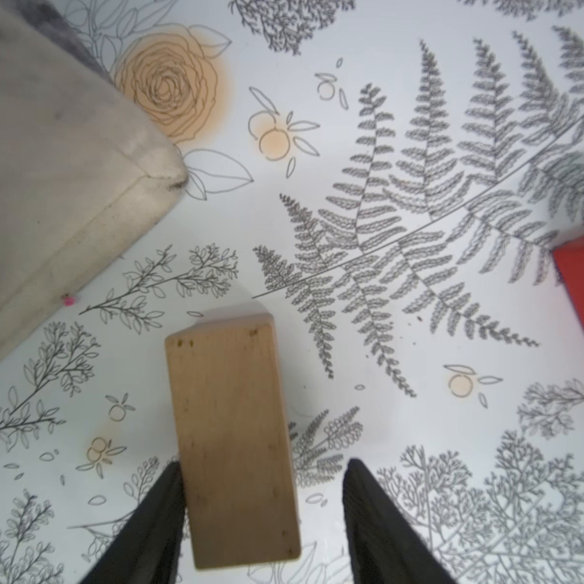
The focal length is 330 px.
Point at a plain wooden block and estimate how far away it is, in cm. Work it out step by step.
Location: (233, 441)
Edges: (179, 449), (288, 435)
Size in pixels = sqrt((288 - 179)^2 + (449 - 435)^2) = 110 px
True size: about 2.9 cm
Distance from the camera = focal length * true size / size in pixels = 330 * 2.9 / 110 = 8.7 cm
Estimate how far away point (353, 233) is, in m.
0.114
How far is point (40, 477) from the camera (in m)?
0.121
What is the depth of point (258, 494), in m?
0.084
